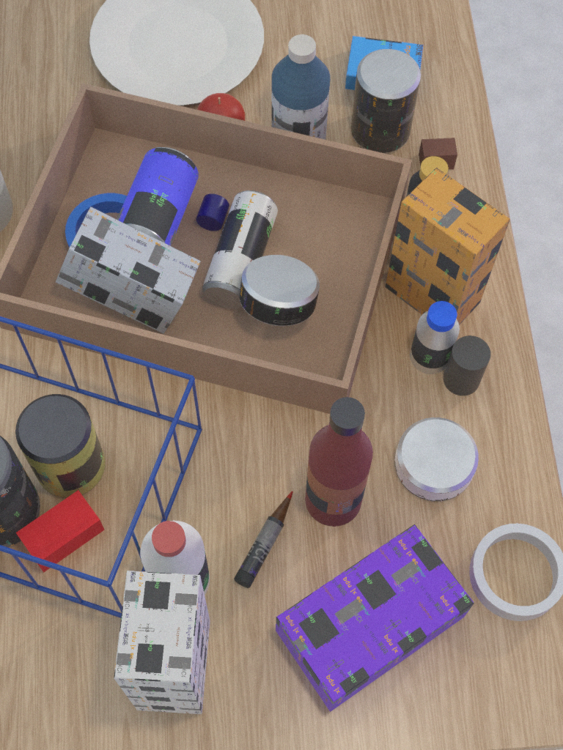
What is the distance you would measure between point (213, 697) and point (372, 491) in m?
0.268

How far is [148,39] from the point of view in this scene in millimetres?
1416

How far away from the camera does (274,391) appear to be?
118.5 centimetres

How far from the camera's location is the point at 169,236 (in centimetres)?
121.0

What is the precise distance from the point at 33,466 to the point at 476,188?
2.054 feet

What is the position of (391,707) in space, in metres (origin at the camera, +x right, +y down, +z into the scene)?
(0.107, 0.324, 1.066)

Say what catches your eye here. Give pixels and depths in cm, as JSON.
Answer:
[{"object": "bottle", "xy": [175, 551], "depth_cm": 97.7}, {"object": "cylinder", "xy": [466, 365], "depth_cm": 115.1}]

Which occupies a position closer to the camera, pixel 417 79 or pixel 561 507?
pixel 561 507

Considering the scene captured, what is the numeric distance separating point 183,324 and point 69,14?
0.491m

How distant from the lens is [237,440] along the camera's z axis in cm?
118.4

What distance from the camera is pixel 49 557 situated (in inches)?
43.21

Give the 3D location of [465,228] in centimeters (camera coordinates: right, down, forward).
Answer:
(18.4, -14.7, 109.6)

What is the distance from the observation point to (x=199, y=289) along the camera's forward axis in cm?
126.0

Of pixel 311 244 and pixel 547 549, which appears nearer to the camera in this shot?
pixel 547 549

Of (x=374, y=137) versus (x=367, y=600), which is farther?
(x=374, y=137)

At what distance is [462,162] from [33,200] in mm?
517

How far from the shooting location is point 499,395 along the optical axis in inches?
47.62

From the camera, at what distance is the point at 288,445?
1182 mm
